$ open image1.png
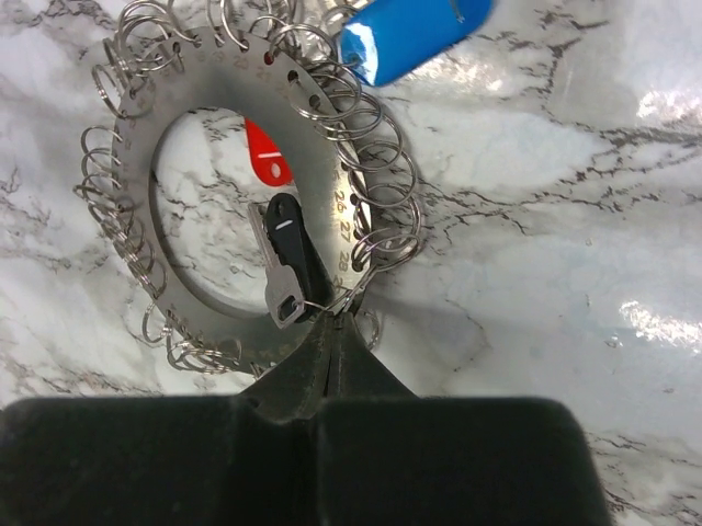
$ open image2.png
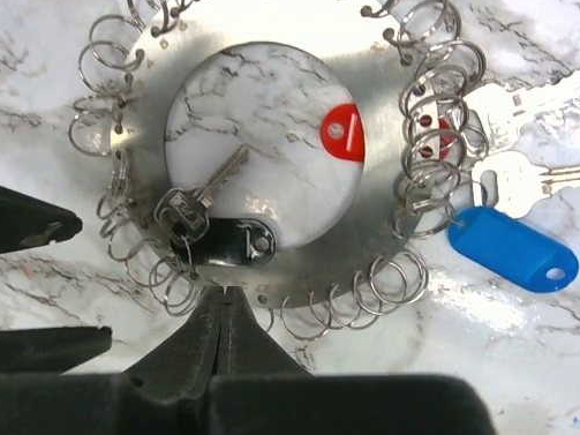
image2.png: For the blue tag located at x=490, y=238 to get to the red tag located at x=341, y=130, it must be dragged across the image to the left.
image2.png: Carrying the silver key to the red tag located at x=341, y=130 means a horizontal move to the left in the frame.
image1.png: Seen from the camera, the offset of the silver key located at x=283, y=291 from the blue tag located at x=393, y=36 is 1.5 inches to the left, 3.1 inches down and 1.5 inches forward.
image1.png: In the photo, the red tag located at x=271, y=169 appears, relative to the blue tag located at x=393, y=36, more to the left.
